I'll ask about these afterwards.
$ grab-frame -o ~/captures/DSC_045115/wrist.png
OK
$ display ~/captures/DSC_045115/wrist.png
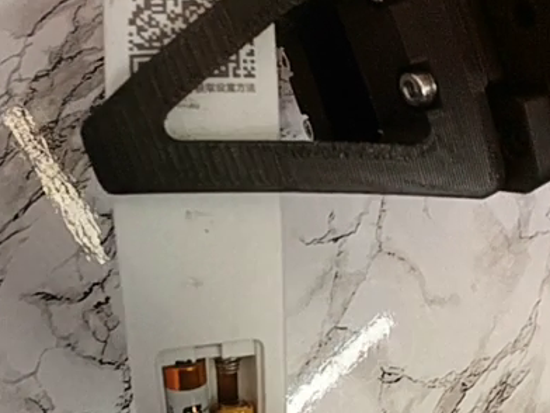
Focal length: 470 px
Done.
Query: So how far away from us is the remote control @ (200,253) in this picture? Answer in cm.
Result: Approx. 9.4 cm.
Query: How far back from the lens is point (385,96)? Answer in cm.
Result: Approx. 9.5 cm.
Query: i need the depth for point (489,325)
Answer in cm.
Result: Approx. 23.1 cm.
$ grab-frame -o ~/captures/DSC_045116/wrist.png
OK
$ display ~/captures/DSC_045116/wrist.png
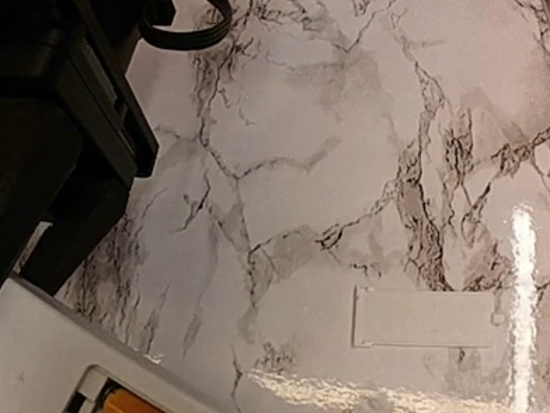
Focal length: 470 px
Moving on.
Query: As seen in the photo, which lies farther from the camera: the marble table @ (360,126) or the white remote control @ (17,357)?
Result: The marble table.
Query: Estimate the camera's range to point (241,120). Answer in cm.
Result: Approx. 25.8 cm.
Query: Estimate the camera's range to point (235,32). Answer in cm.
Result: Approx. 28.9 cm.
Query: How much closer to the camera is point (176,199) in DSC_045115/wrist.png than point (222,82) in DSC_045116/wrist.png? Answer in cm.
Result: 18.1 cm.
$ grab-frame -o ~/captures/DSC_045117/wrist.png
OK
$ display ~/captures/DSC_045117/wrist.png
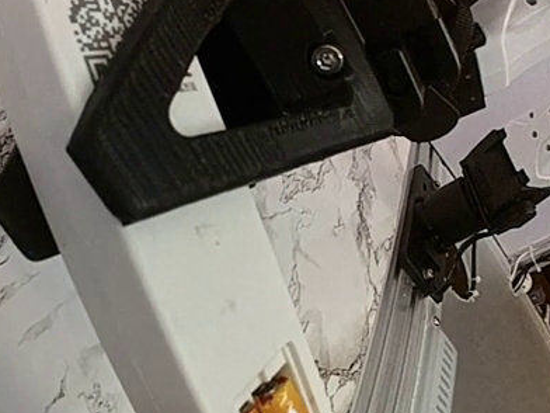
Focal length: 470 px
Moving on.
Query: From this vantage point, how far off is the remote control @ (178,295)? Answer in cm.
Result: Approx. 7.1 cm.
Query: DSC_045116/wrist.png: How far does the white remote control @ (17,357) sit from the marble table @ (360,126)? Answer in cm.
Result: Approx. 19.3 cm.
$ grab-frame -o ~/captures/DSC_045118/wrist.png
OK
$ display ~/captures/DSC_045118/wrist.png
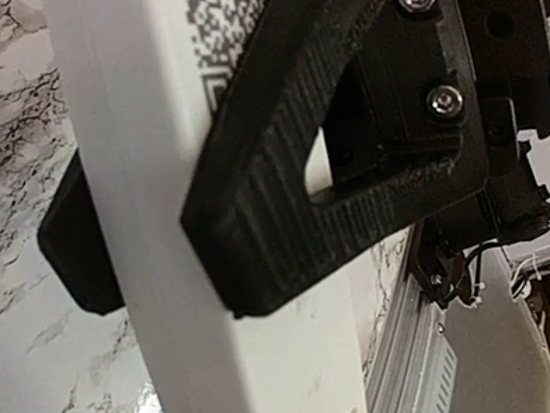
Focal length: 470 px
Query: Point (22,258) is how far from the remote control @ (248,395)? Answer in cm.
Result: Approx. 15.9 cm.
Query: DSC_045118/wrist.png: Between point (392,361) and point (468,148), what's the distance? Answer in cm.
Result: Approx. 29.7 cm.
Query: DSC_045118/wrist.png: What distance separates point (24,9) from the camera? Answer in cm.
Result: Approx. 22.5 cm.
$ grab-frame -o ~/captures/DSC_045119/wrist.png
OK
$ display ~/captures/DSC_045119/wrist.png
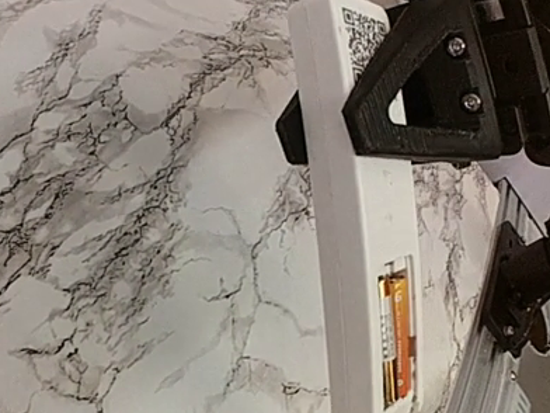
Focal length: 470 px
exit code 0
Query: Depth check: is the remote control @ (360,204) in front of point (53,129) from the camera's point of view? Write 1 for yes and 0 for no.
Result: 1
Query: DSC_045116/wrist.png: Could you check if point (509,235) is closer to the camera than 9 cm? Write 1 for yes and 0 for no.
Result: 0
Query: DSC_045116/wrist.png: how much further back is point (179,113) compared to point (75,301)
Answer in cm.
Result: Approx. 3.7 cm.
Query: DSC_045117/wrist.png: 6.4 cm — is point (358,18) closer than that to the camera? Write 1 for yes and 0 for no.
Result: 0
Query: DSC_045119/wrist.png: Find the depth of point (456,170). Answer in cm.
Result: Approx. 57.1 cm.
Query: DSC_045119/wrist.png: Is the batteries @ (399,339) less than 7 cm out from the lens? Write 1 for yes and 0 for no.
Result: 0
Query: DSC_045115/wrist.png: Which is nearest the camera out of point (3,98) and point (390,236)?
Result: Point (3,98).
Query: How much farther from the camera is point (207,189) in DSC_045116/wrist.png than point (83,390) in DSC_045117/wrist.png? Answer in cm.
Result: 6.0 cm.
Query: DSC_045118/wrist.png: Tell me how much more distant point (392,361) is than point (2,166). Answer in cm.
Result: Approx. 16.6 cm.
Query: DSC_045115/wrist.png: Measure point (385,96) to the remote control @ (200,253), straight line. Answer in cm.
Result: Approx. 5.0 cm.
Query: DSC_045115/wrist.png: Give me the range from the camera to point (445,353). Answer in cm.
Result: Approx. 21.8 cm.
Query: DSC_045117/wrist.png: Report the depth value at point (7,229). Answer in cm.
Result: Approx. 7.2 cm.
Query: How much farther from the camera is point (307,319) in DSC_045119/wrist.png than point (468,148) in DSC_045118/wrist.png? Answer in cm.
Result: 21.6 cm.
